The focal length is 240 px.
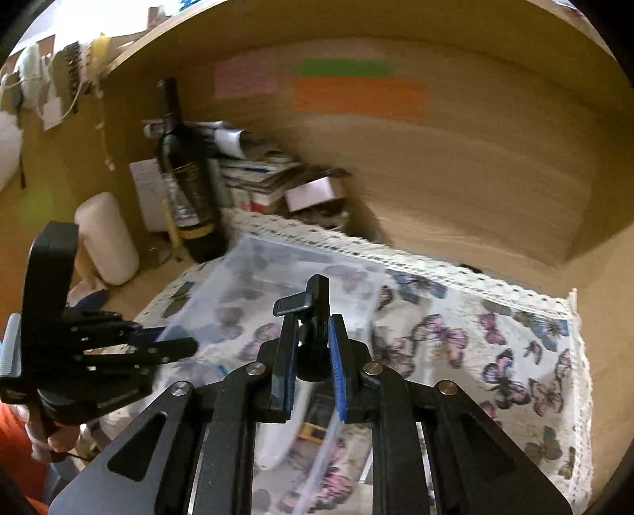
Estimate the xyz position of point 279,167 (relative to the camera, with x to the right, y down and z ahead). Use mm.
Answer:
(-43, -134, 324)

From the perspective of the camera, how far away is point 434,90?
23.6 centimetres

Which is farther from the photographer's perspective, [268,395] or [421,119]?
[421,119]

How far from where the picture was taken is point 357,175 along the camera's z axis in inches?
14.58

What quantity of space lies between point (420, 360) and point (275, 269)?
0.649ft

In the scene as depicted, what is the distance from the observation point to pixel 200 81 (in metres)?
0.36

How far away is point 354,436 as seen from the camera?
0.17 metres

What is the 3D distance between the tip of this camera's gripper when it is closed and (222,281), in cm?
14.8

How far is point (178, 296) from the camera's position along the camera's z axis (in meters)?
0.30

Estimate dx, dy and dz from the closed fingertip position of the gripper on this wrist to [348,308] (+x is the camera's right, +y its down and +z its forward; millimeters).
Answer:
(44, 15, 149)

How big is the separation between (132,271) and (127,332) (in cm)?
24.3

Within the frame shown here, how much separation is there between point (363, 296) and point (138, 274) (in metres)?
0.37

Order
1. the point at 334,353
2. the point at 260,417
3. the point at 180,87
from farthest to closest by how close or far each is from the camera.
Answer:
the point at 180,87 > the point at 334,353 > the point at 260,417

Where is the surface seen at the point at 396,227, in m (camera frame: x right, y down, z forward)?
(0.144, -0.059, 0.391)

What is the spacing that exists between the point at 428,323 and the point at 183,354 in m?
0.26

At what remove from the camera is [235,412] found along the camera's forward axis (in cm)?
5.7

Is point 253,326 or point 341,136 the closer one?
point 253,326

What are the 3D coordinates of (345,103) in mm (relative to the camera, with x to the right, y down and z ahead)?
(52, -237, 305)

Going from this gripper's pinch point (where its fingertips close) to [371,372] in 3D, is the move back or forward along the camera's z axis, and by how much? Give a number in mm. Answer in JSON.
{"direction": "back", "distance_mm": 53}

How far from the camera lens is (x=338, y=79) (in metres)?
0.28

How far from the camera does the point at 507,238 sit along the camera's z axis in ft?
0.98

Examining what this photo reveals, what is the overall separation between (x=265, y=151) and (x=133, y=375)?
36.6cm

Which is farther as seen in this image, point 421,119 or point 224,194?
point 224,194

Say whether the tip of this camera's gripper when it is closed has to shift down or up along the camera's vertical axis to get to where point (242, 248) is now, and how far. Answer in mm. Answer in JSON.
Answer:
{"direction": "up", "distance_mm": 53}

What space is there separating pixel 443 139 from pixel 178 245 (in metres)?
0.47

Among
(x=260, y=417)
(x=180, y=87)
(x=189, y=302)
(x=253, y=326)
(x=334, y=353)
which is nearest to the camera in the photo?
(x=260, y=417)

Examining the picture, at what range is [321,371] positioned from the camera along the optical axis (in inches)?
4.38
